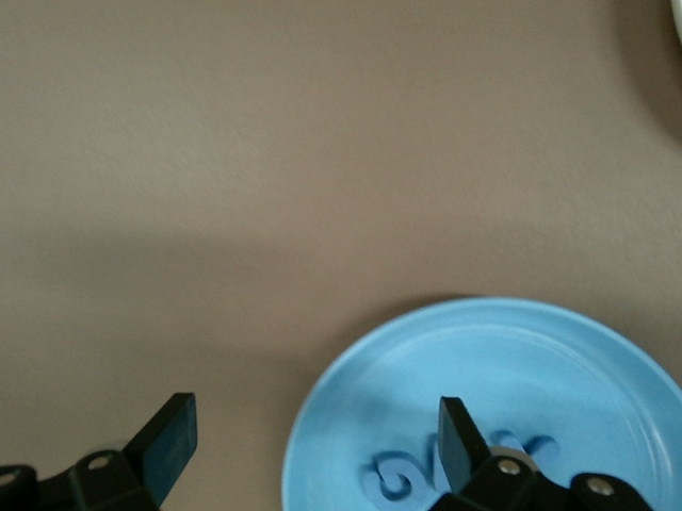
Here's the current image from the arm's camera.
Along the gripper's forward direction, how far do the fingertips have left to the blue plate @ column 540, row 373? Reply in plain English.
To be level with the blue plate @ column 540, row 373, the gripper must still advance 0.040 m.
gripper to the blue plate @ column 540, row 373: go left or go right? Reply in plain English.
For alignment with the blue plate @ column 540, row 373, the direction of travel is right.
